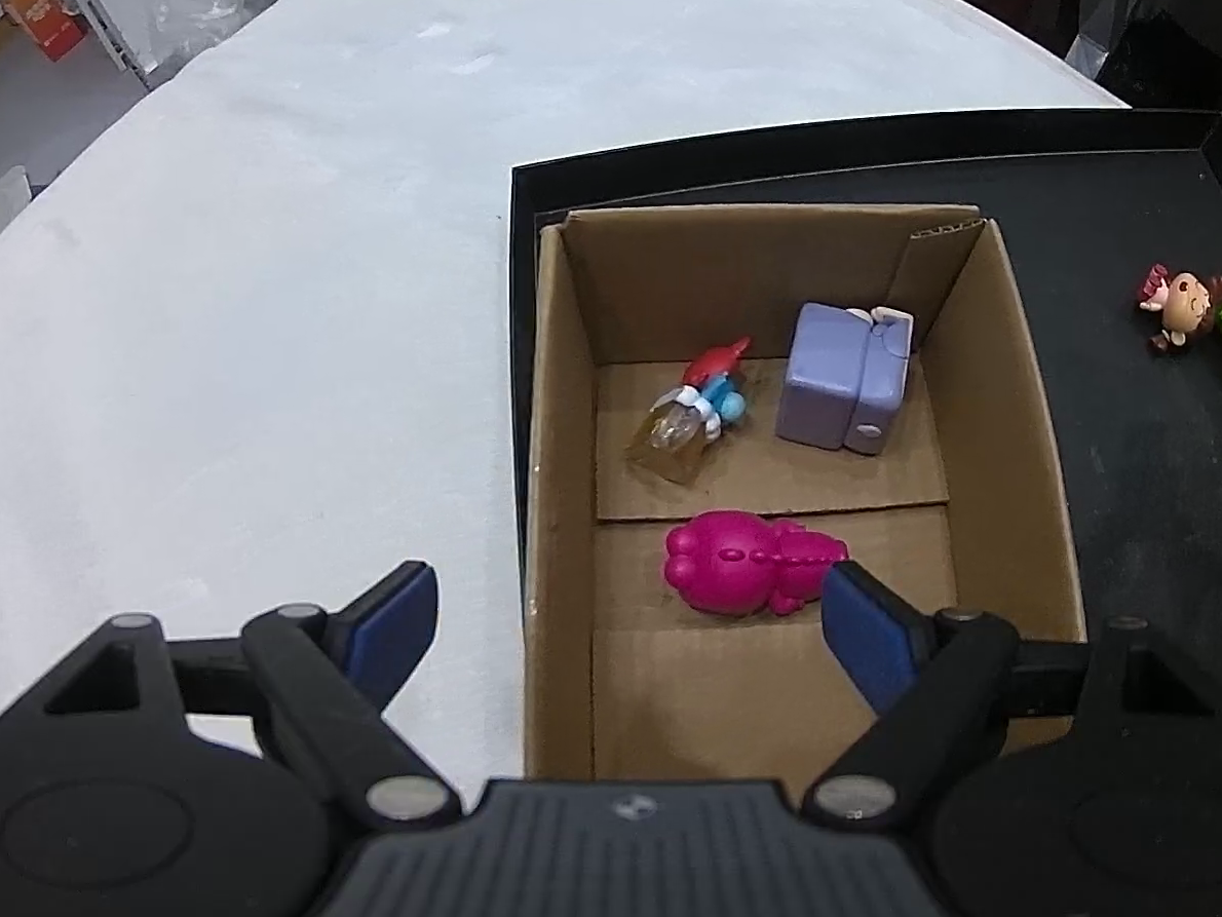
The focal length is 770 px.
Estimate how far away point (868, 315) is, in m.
0.280
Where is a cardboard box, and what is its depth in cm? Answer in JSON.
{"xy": [637, 683], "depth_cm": 26.7}
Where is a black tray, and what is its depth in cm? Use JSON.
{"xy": [1218, 525], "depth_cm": 27.3}
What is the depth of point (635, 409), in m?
0.314
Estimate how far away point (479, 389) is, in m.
0.346
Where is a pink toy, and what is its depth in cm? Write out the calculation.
Position in the image: (733, 562)
Edges: (749, 613), (760, 517)
Span in the image = sqrt((760 - 749)^2 + (613 - 517)^2) = 97 px
Physical span: about 3.4 cm
Distance = focal length * physical span / span in the image = 770 * 3.4 / 97 = 27.0 cm
